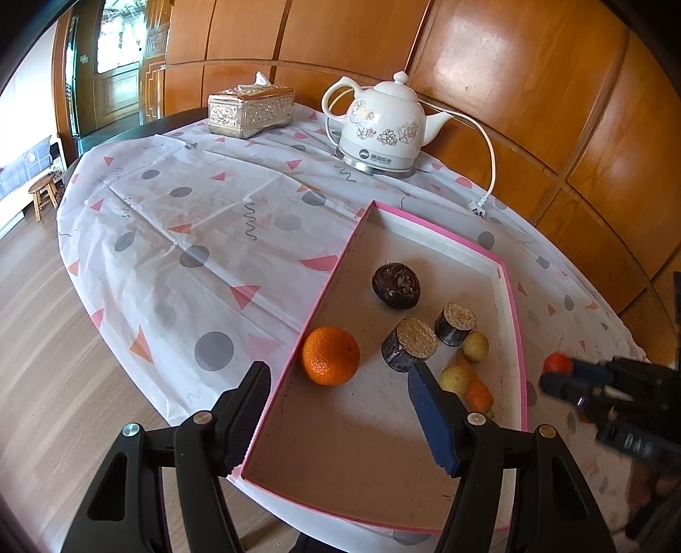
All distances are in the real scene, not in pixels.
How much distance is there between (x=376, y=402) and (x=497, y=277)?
22.4 cm

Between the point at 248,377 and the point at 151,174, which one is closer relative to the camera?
the point at 248,377

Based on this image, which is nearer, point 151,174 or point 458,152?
point 151,174

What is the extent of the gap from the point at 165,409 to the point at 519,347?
30.6 centimetres

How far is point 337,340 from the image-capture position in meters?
0.154

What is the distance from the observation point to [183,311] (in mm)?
180

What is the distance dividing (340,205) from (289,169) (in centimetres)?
12.0

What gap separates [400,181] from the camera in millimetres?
387

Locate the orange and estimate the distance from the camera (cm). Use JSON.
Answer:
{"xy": [331, 355], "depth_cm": 14.9}

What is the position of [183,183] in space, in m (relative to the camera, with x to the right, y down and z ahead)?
(-0.215, -0.155, 0.293)

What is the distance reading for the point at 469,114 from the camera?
377mm

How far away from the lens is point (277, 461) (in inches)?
5.15

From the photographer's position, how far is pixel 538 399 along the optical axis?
202 millimetres

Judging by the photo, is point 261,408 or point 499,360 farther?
point 499,360

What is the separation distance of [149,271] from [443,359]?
27.3 centimetres

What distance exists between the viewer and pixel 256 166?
0.336 metres

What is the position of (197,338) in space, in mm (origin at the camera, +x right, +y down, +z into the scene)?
(-103, 32, 171)

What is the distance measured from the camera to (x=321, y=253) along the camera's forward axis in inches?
10.05
